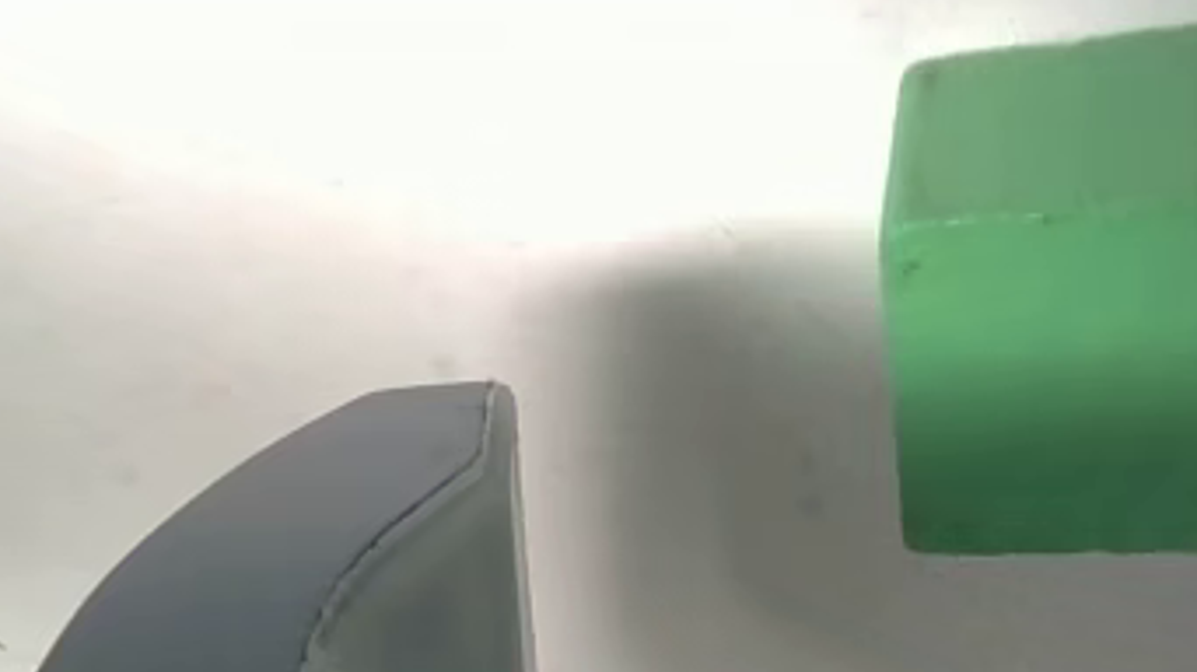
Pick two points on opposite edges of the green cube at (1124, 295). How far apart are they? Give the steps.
Physical size: about 5.5 cm
Edges: (1121, 38), (1127, 552)
Size in pixels = sqrt((1127 - 1121)^2 + (552 - 38)^2) = 514 px
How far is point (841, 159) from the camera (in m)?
0.164
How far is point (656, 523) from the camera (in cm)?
20.6
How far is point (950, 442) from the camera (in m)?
0.136
